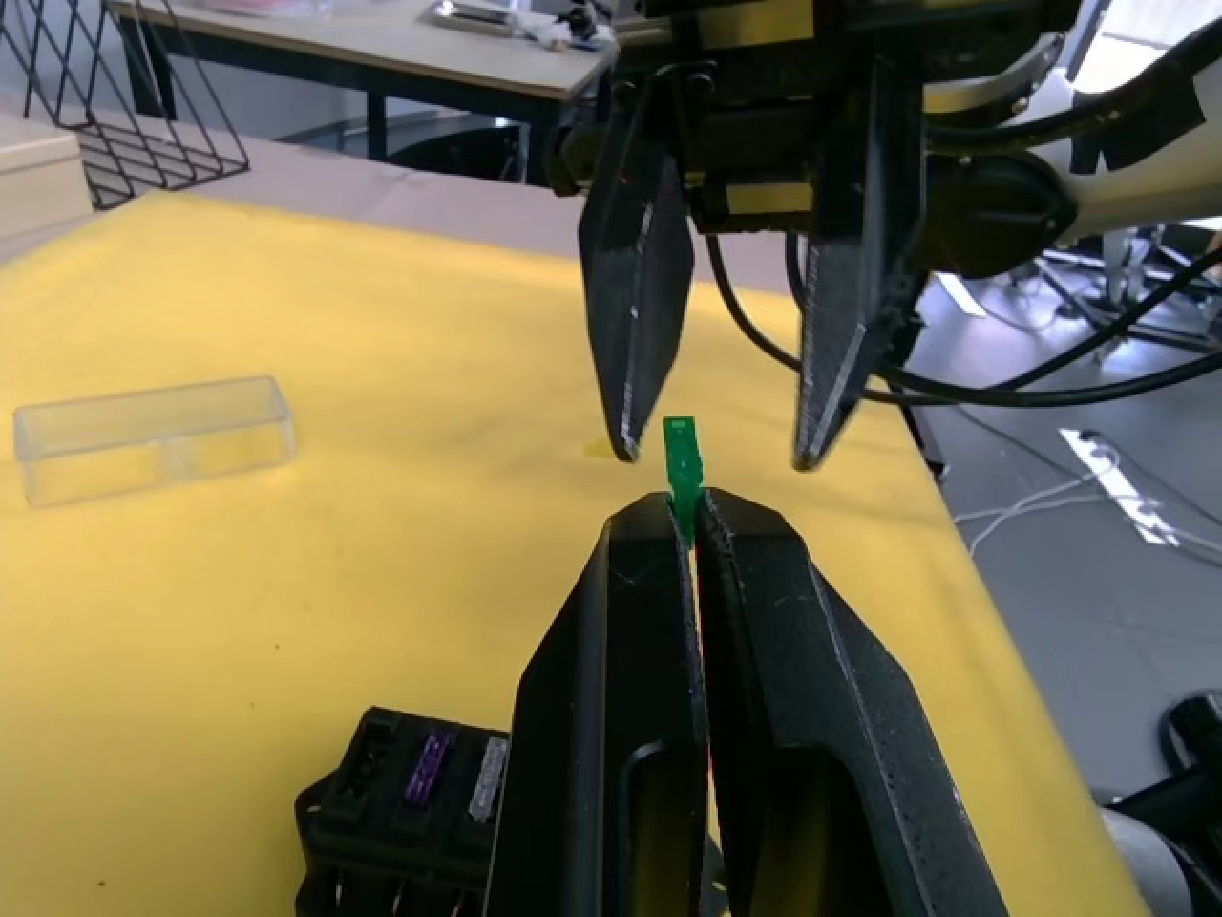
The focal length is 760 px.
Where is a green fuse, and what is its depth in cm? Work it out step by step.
Position in the image: (680, 459)
Edge pixels: (678, 418), (693, 545)
Apparent size = sqrt((693 - 678)^2 + (545 - 418)^2) = 128 px
Actual size ≈ 1.7 cm
Depth = focal length * actual size / apparent size = 760 * 1.7 / 128 = 10.1 cm
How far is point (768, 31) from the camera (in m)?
0.129
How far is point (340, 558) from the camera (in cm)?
26.3
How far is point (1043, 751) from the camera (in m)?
0.248
